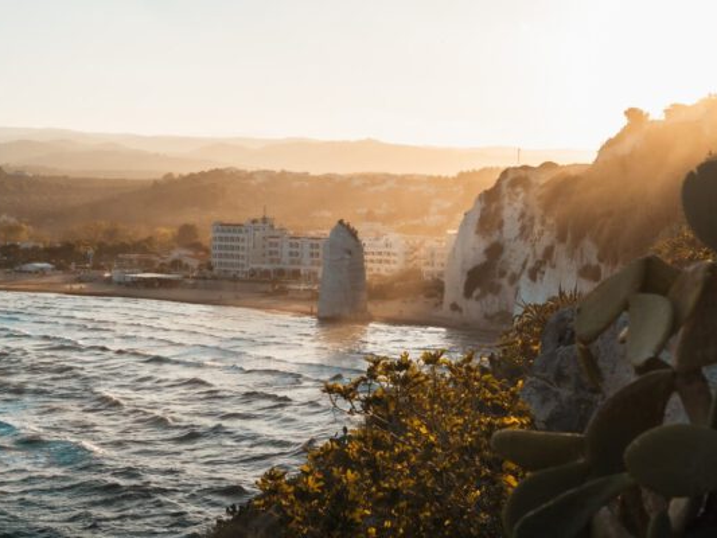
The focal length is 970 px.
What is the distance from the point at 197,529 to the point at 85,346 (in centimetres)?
3897

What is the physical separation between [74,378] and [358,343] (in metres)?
21.4

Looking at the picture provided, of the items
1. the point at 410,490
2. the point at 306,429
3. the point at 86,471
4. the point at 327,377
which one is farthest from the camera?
the point at 327,377

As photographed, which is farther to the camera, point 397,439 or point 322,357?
point 322,357

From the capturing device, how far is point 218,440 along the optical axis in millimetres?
33783

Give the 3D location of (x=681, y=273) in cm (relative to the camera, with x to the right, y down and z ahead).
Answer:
(180, 3, 543)

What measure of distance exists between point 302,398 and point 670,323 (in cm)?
3768

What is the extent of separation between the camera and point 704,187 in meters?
5.06

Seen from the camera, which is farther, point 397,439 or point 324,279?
point 324,279

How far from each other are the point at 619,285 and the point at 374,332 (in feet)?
215

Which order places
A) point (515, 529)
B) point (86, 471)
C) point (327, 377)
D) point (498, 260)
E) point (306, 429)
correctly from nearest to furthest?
point (515, 529), point (86, 471), point (306, 429), point (327, 377), point (498, 260)

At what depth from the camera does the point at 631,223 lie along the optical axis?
4810 centimetres

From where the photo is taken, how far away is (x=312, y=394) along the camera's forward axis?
43.2m

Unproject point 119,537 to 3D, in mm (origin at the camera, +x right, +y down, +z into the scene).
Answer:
(-5740, 6434, 23045)

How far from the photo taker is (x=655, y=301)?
5.07 m

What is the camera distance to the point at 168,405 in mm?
40285

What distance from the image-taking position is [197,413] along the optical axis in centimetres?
3866

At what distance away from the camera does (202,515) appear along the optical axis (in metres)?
24.8

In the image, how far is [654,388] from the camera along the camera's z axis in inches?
203

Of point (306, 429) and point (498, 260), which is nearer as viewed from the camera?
point (306, 429)

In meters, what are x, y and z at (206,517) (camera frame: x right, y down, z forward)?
(-3.88, 6.34, 24.58)

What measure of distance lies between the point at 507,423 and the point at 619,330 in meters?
2.55

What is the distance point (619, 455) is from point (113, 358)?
5277cm
